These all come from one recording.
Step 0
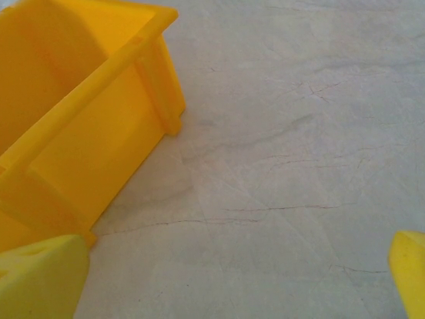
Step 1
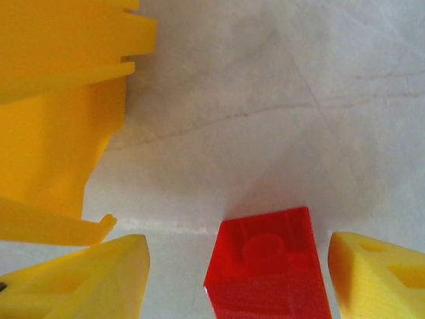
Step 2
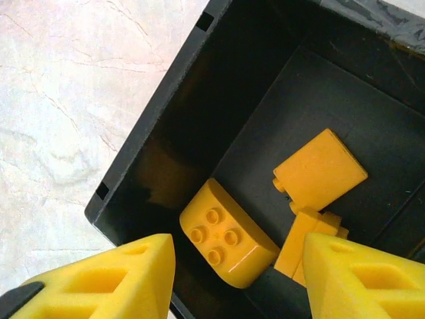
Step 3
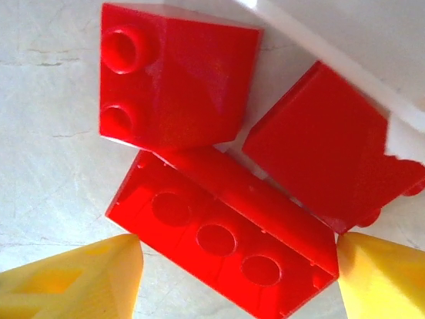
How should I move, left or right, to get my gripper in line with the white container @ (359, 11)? right
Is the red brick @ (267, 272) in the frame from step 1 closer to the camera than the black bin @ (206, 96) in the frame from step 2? yep
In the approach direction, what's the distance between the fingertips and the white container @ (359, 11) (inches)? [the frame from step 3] 0.4in
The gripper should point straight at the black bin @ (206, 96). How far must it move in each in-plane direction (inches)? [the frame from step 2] left: 0.6in, up: 1.0in
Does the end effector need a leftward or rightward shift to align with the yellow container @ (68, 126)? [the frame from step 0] left
